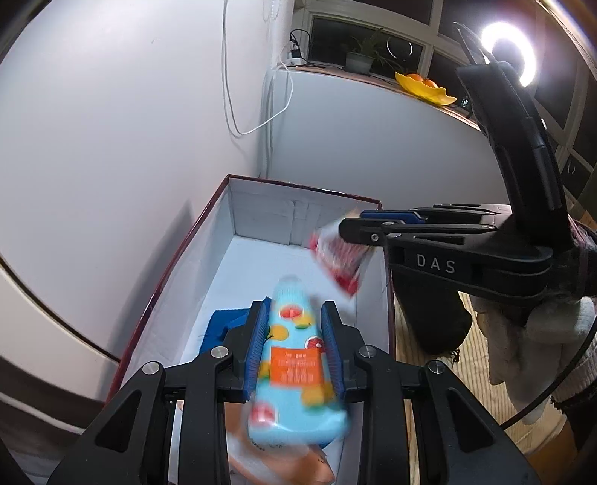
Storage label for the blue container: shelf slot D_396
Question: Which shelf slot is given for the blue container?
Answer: Shelf slot D_396

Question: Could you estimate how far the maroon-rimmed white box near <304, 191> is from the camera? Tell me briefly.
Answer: I'd say 262 millimetres.

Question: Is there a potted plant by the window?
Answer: Yes

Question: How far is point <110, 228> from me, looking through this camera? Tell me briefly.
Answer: Maybe 129 millimetres.

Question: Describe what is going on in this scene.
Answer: Two black grippers are working at an open white box with a dark red rim. One holds a light-blue container with a fruit pattern, and the other, marked with letters, is by a blurry red and white item. Behind them is a windowsill with a plant and a yellow bowl, and a bright ring of light shows at the window.

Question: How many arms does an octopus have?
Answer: Eight

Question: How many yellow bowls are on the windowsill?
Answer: One

